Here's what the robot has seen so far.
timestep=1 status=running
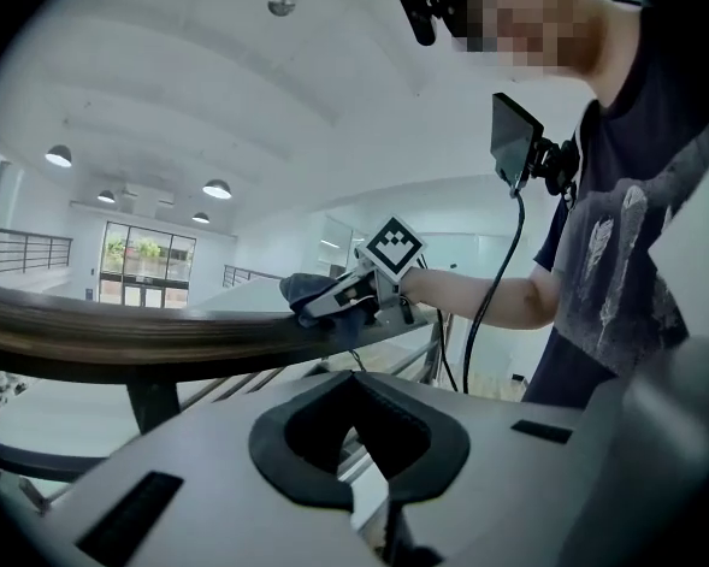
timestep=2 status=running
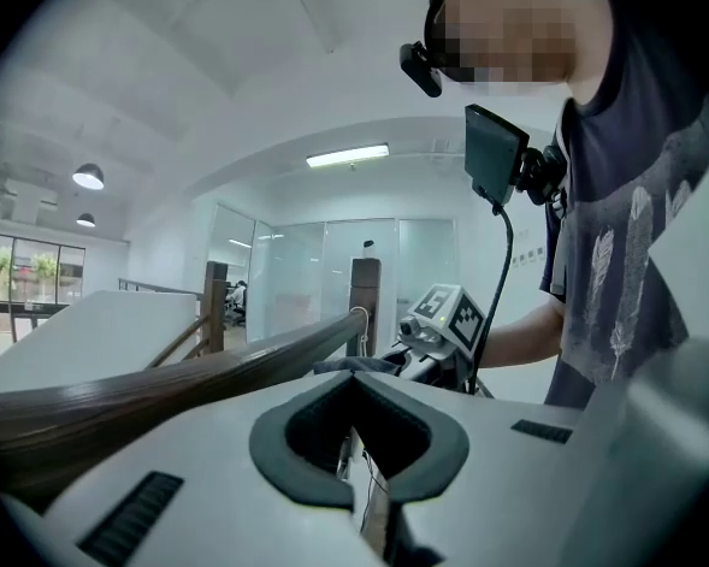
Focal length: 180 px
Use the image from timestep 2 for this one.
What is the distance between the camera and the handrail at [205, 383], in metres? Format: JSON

{"value_m": 0.12}

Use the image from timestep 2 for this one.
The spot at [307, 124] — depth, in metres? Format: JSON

{"value_m": 1.02}

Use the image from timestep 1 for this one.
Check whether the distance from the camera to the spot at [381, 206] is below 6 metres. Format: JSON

{"value": true}

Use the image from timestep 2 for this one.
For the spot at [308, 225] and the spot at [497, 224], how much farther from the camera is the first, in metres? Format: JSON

{"value_m": 1.53}

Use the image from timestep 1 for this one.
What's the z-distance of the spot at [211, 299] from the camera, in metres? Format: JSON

{"value_m": 1.30}

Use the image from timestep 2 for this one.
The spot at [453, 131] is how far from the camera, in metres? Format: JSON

{"value_m": 0.87}

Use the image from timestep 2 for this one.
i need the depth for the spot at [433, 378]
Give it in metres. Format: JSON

{"value_m": 0.19}

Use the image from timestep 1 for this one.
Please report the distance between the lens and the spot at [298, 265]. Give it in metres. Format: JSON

{"value_m": 3.06}

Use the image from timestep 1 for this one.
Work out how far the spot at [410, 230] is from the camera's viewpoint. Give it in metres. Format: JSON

{"value_m": 0.23}

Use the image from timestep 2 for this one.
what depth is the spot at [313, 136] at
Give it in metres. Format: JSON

{"value_m": 1.03}

